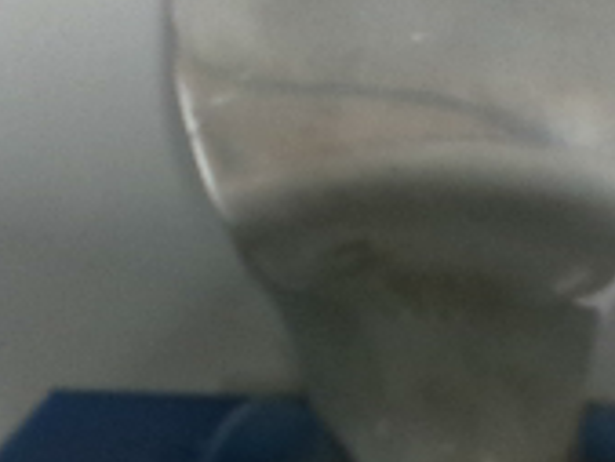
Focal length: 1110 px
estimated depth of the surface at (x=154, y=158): 4 inches
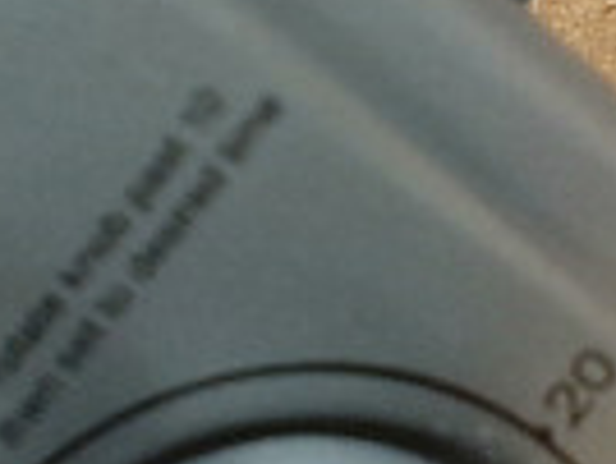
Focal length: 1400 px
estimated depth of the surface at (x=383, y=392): 3 inches
